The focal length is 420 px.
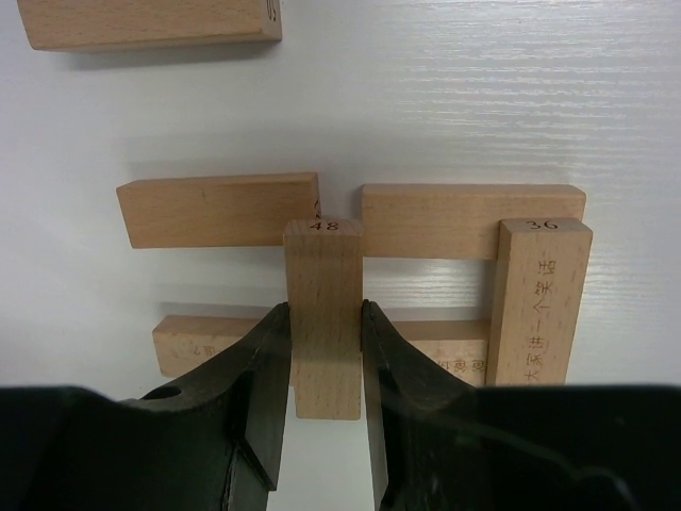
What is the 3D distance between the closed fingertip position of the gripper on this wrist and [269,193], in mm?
47

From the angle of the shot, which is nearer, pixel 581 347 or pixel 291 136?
pixel 291 136

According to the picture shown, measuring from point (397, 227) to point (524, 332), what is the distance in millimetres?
56

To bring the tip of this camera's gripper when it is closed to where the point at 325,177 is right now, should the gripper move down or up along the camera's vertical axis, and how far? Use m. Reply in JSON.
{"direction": "up", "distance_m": 0.050}

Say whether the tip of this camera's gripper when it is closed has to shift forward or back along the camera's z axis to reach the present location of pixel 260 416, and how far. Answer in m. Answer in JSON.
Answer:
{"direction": "back", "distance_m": 0.063}

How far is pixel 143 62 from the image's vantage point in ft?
0.49

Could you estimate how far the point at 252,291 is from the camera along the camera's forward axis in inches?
7.20

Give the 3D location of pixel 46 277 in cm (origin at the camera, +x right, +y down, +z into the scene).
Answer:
(-13.7, 0.9, 19.3)

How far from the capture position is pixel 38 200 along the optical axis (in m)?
0.18

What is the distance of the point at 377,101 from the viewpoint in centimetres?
14.7

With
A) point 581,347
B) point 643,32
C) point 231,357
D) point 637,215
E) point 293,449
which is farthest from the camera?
point 293,449

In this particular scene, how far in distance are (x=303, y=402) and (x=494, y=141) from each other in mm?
116

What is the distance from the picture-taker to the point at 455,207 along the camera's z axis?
0.14m

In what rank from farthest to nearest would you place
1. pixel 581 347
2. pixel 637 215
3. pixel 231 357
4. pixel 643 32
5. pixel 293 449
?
pixel 293 449 → pixel 581 347 → pixel 637 215 → pixel 643 32 → pixel 231 357

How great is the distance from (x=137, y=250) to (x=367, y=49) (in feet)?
0.41

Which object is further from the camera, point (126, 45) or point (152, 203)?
point (152, 203)

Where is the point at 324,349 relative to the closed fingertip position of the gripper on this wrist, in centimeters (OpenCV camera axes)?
(-0.1, 1.2, -0.3)

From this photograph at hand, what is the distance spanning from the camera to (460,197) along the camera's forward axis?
143 mm

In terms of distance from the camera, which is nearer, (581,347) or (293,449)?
(581,347)

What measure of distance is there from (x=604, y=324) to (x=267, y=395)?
0.474 ft

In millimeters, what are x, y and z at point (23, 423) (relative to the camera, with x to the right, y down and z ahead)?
(-25, 13, 32)

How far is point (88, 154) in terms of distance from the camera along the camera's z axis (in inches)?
6.57

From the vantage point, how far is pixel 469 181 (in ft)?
0.50

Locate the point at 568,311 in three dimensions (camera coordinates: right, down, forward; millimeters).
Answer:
(75, 17, 138)

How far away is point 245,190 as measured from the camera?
15.1 cm

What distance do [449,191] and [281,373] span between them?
8.3 centimetres

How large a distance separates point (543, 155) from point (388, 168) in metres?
0.05
